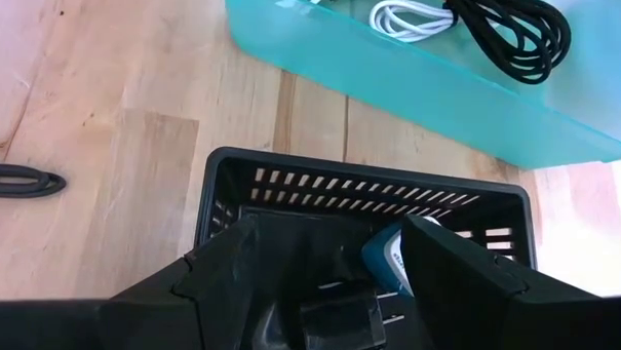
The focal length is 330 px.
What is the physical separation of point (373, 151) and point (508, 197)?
0.262ft

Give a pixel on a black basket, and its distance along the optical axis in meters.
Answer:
[369,187], 0.158 meters

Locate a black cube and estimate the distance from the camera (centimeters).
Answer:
(344, 320), 15.0 centimeters

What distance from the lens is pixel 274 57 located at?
0.203 metres

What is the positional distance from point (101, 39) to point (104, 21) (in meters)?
0.013

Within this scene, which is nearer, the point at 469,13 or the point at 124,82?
the point at 124,82

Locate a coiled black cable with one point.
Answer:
(512, 22)

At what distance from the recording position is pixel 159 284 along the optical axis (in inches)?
2.43

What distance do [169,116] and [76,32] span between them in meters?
0.072

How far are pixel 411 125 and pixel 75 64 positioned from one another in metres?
0.205

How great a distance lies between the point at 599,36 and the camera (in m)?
0.266

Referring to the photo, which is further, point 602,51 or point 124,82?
point 602,51

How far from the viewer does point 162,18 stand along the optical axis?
0.201m

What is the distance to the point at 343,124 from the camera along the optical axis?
21.3 centimetres

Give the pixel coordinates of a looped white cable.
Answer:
(410, 16)

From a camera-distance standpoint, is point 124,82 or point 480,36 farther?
point 480,36

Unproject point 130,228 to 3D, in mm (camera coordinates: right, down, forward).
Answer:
(-91, 27, 168)

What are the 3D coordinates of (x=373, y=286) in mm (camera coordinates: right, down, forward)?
(29, 53, 158)

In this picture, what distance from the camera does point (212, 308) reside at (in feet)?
0.197

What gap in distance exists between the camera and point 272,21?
0.563 ft

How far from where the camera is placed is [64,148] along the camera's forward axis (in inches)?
6.69
